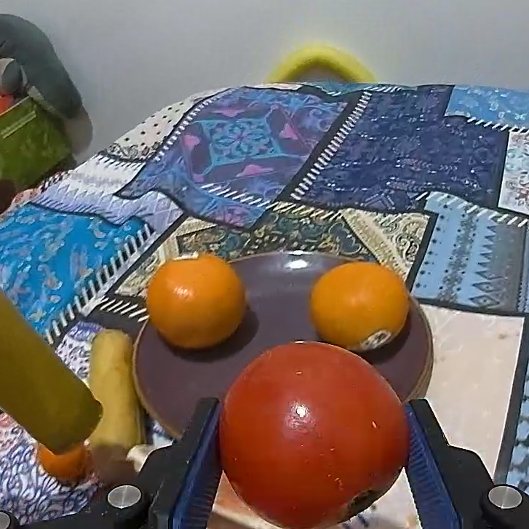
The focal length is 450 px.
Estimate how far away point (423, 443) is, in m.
0.094
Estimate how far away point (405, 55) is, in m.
1.145
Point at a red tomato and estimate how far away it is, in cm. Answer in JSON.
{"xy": [313, 436], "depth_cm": 9.1}
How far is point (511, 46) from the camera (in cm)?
104.4
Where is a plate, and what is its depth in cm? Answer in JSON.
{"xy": [171, 377], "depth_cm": 28.0}
